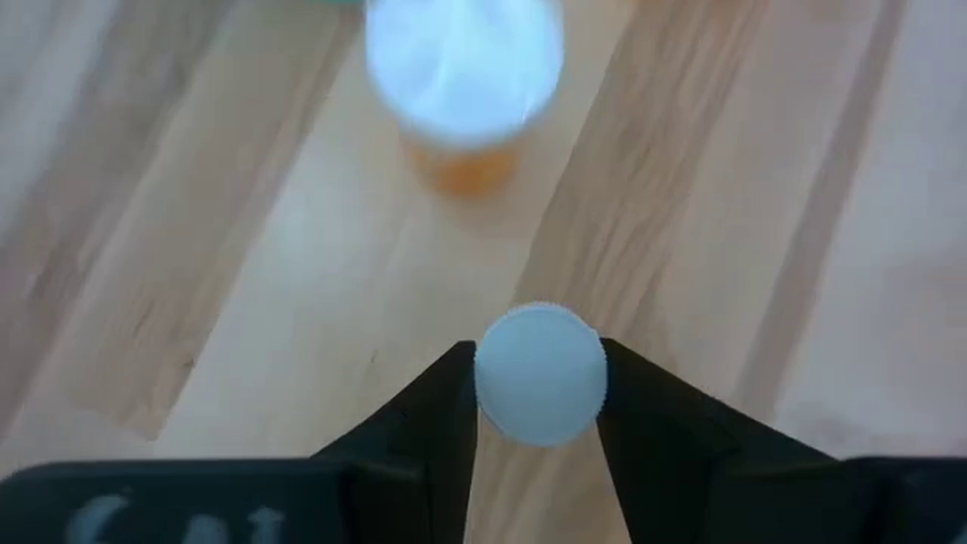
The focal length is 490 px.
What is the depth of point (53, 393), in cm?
16.3
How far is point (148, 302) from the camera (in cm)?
16.6
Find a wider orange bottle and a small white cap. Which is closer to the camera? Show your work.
Wider orange bottle: pixel (464, 55), depth ≈ 11.2 cm
Small white cap: pixel (541, 361), depth ≈ 8.9 cm
Depths: 8.9 < 11.2
Answer: small white cap
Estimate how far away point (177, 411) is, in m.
0.166
